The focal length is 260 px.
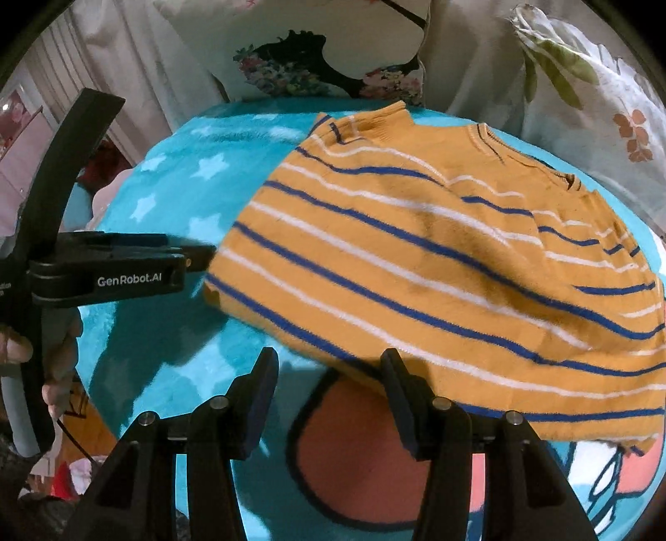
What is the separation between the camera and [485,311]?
12.6 centimetres

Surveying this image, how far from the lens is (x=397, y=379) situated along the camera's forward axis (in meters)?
0.092

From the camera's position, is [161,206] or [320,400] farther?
[161,206]

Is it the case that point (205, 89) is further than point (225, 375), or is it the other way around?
point (205, 89)

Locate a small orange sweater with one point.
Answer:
[437,266]

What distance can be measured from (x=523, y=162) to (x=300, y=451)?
1.078ft

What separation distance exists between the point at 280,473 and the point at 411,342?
11.0 cm

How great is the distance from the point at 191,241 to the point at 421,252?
0.202m

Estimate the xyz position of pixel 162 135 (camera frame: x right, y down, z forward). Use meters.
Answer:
(-0.430, -0.390, 0.472)

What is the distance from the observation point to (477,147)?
200 mm

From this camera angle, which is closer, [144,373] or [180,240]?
[144,373]

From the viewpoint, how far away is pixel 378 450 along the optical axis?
0.398ft

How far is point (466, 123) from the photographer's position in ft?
0.800

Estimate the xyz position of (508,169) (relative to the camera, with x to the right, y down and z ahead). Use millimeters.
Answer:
(174, -113, 184)

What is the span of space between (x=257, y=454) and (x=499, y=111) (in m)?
0.477

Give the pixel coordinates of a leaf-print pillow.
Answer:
[583, 83]

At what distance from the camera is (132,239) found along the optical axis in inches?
6.44

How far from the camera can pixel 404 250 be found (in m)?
0.143

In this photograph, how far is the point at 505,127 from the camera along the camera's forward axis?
0.255 metres
